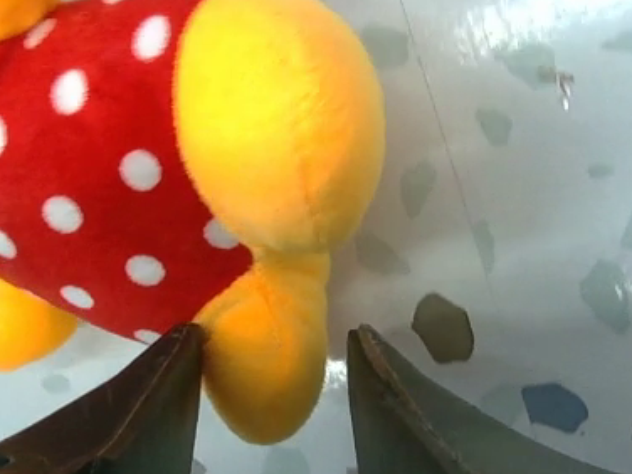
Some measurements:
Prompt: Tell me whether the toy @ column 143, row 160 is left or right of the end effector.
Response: left

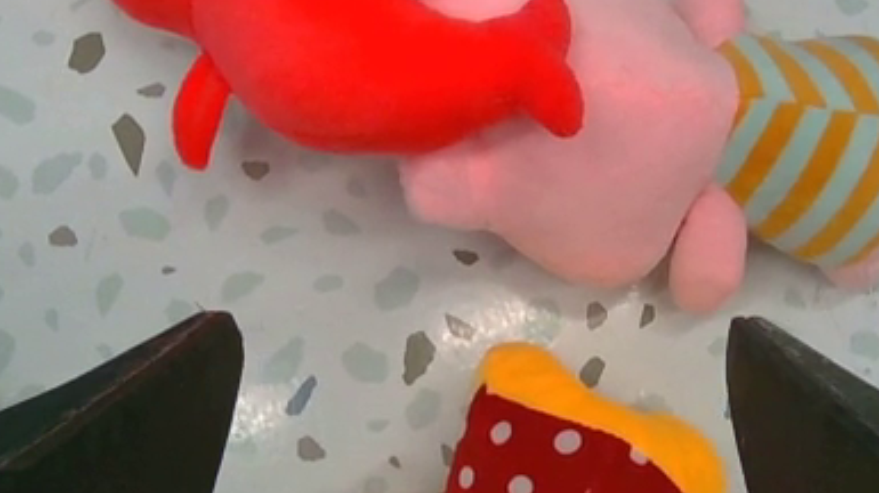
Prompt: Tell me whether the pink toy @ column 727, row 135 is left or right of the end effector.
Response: right

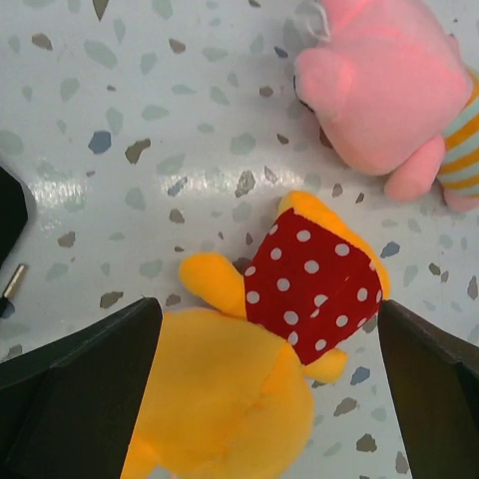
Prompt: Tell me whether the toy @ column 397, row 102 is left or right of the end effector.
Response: right

